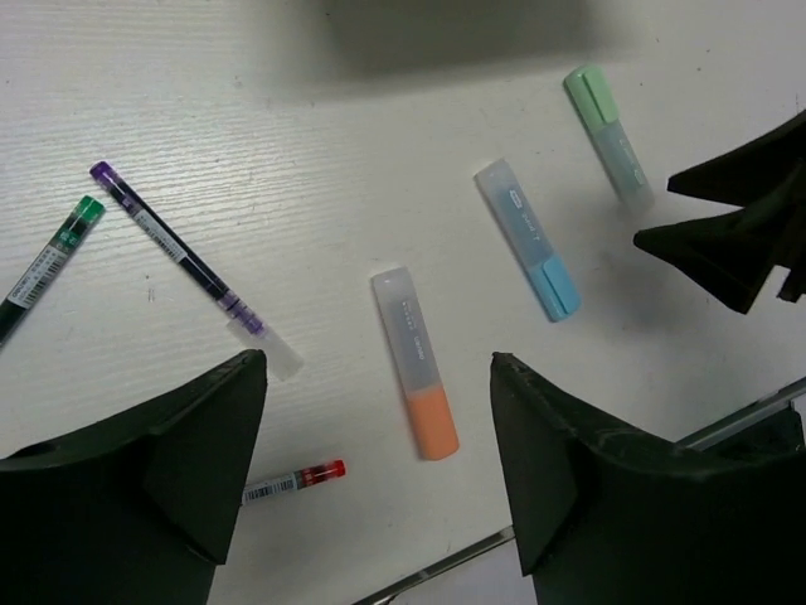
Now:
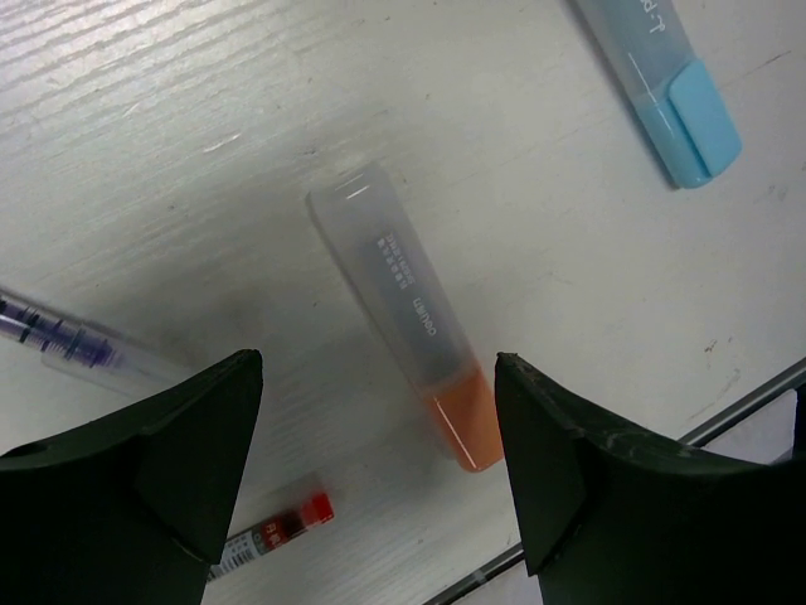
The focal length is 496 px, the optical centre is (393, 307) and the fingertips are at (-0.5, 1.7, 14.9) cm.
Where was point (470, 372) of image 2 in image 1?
[437, 388]
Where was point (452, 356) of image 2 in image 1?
[430, 375]
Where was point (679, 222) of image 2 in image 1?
[554, 341]
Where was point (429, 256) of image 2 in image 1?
[424, 320]
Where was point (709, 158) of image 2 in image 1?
[566, 305]
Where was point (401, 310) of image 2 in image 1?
[407, 341]
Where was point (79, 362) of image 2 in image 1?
[246, 331]
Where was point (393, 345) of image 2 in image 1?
[398, 364]
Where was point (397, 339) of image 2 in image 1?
[401, 358]
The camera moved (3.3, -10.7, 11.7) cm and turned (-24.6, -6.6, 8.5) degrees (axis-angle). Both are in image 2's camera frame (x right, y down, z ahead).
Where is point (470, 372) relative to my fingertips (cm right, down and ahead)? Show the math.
Match in image 1: (437, 388)
Lens distortion: small
Without the rotation = (437, 388) rotated by (24.6, 6.6, -8.5) degrees = (494, 159)
Parallax in y = 159 - 372 = -213 px
Pixels from centre = 159 - 307 = -148 px
Depth = (focal length * move down - pixels from centre * move ahead) / parallax = (496 * (-10.7) - (-148) * 11.7) / (-213) = (-5307.2 - (-1731.6)) / (-213) = -3575.6 / (-213) = 16.8 cm
Right of the camera = (x - centre x) * depth / focal length = (470 - 393) * 16.8 / 496 = 2.6 cm
Down from the camera = (y - centre y) * depth / focal length = (372 - 307) * 16.8 / 496 = 2.2 cm
From the fingertips = (right, down, depth) - fingertips = (2.6, 2.2, 16.8) - (-0.5, 1.7, 14.9) = (3.1, 0.5, 1.9) cm
Would the fingertips close on that exact spot? maybe
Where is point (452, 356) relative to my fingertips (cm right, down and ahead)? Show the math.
Match in image 1: (430, 375)
Lens distortion: small
Without the rotation = (430, 375) rotated by (24.6, 6.6, -8.5) degrees = (485, 146)
Parallax in y = 146 - 356 = -210 px
Pixels from centre = 146 - 307 = -161 px
Depth = (focal length * move down - pixels from centre * move ahead) / parallax = (496 * (-10.7) - (-161) * 11.7) / (-210) = (-5307.2 - (-1883.7)) / (-210) = -3423.5 / (-210) = 16.3 cm
Right of the camera = (x - centre x) * depth / focal length = (452 - 393) * 16.3 / 496 = 1.9 cm
Down from the camera = (y - centre y) * depth / focal length = (356 - 307) * 16.3 / 496 = 1.6 cm
From the fingertips = (right, down, depth) - fingertips = (1.9, 1.6, 16.3) - (-0.5, 1.7, 14.9) = (2.4, -0.1, 1.4) cm
Would the fingertips close on that exact spot? maybe
